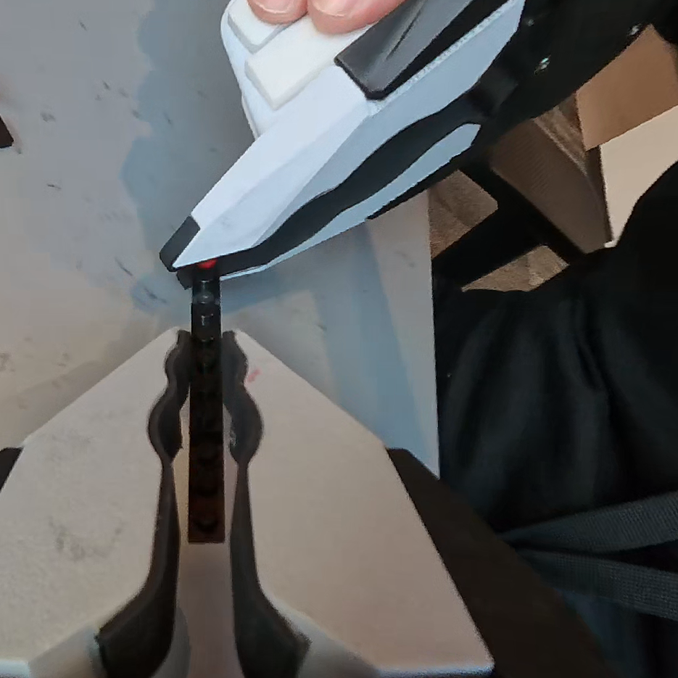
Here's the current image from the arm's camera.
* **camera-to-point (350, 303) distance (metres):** 0.25
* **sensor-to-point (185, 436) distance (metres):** 0.15
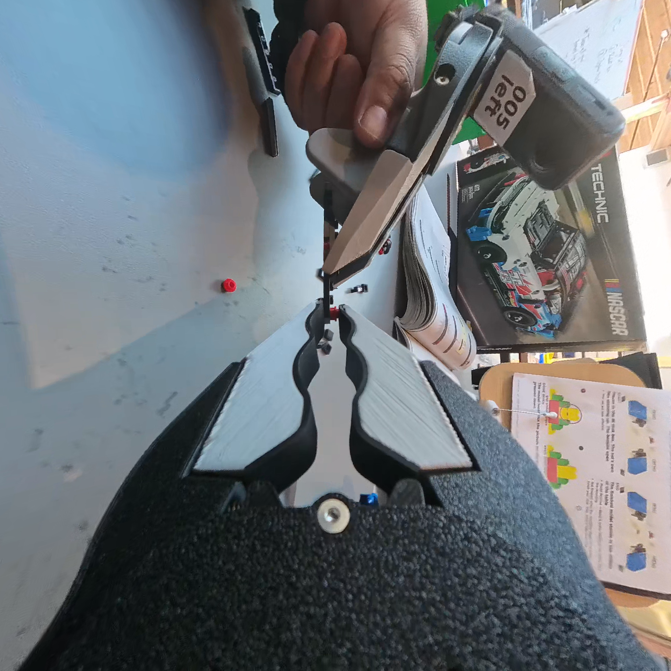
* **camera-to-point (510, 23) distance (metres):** 0.16
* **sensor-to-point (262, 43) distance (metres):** 0.20
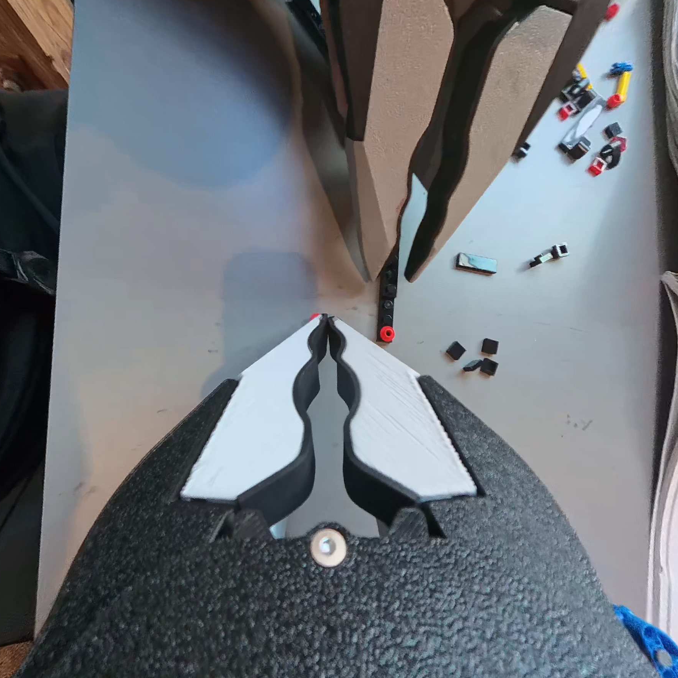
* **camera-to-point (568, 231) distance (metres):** 0.20
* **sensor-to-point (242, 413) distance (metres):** 0.08
